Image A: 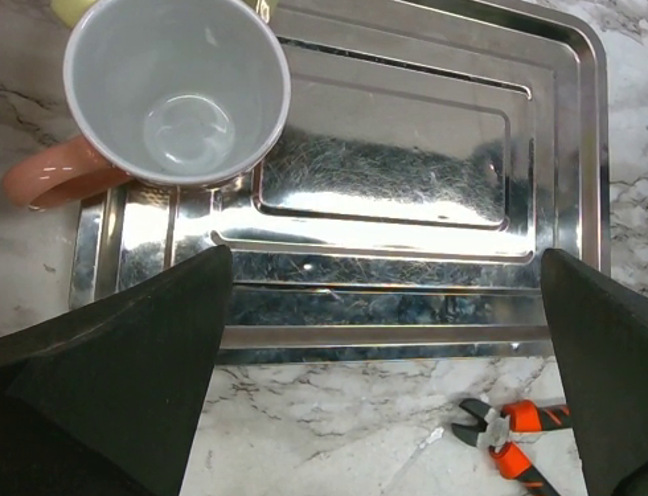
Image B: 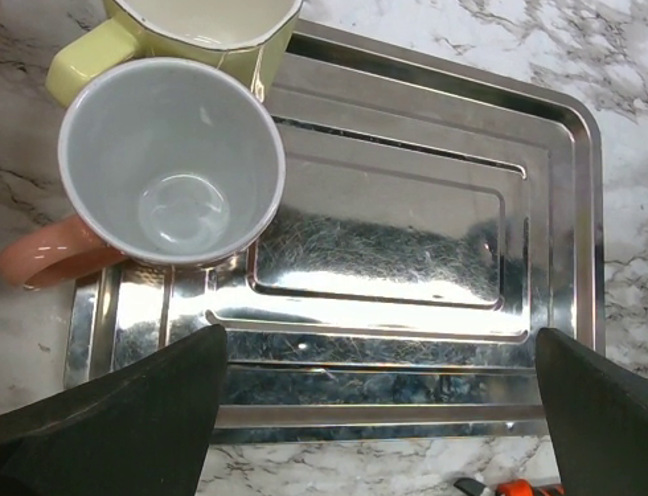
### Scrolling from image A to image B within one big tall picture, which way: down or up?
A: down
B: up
B

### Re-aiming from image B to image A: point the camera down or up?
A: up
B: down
B

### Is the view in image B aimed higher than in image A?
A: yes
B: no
A

